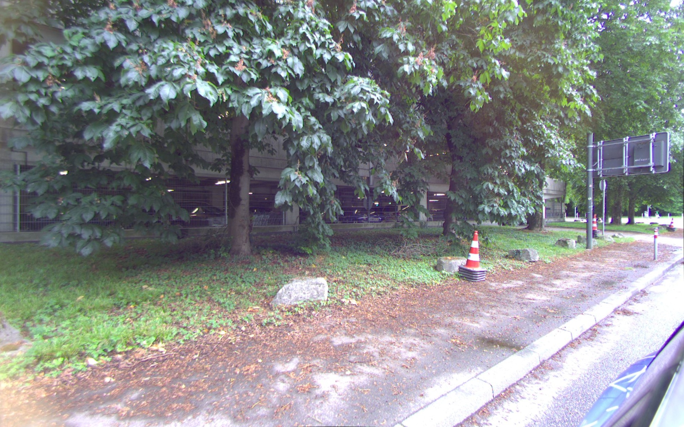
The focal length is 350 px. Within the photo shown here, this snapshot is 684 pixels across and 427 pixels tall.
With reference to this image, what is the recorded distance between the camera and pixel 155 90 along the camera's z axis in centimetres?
271

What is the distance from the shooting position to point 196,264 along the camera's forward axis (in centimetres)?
620

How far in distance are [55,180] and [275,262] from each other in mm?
3634

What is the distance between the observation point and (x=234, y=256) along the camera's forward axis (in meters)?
6.81

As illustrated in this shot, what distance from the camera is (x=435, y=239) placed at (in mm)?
11476

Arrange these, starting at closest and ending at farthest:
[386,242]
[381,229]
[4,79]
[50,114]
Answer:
1. [4,79]
2. [50,114]
3. [386,242]
4. [381,229]

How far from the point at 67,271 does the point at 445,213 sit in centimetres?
1055

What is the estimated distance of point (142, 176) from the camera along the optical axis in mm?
4773

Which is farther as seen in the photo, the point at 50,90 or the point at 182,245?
the point at 182,245

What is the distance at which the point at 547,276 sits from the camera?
24.5 ft

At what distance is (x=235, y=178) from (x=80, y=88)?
12.1 feet

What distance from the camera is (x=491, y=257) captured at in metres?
9.57

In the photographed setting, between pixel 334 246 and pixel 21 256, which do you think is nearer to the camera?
pixel 21 256

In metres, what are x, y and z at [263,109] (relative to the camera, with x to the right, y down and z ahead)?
(-0.67, -0.87, 3.18)

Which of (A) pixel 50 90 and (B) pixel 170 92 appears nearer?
(B) pixel 170 92

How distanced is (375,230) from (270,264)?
26.8 ft

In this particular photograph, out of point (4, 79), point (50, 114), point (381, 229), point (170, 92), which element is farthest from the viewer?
point (381, 229)

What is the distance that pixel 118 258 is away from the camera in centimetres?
636

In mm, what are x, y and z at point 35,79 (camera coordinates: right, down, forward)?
(-2875, -1194, 3367)

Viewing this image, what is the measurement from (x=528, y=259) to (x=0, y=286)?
10556 mm

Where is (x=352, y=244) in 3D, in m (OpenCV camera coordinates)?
(0.46, 1.00, 10.54)

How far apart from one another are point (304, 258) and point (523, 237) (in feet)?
37.0

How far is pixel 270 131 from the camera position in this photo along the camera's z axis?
340 centimetres
